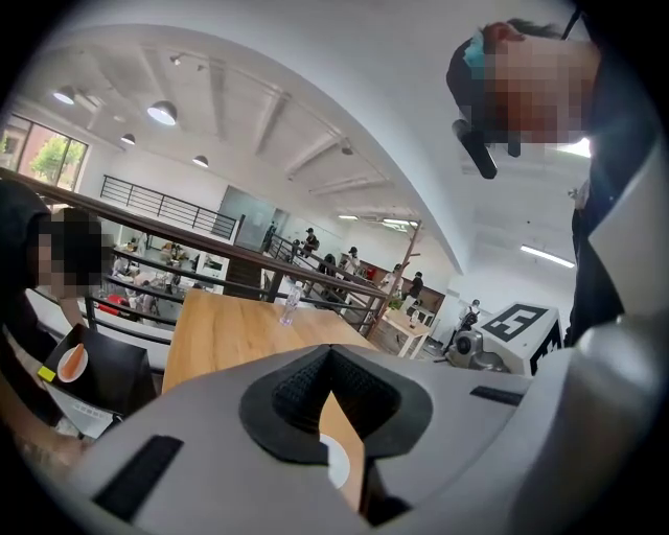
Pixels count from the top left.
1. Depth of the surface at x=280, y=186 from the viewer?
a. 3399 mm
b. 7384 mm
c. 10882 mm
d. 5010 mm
d. 5010 mm
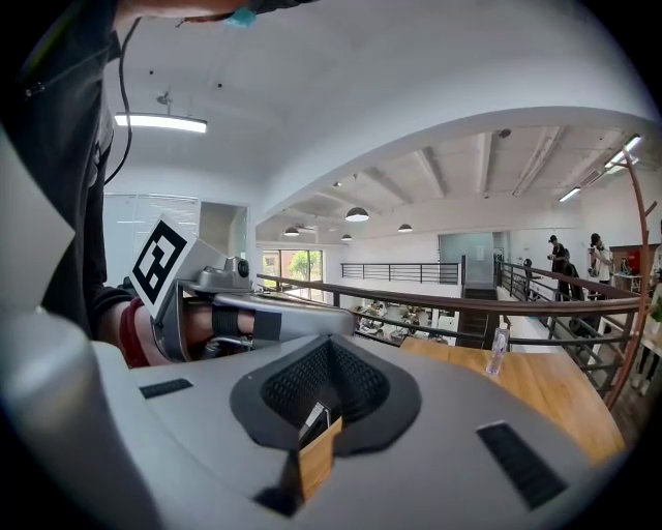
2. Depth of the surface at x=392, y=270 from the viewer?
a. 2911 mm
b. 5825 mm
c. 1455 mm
b. 5825 mm
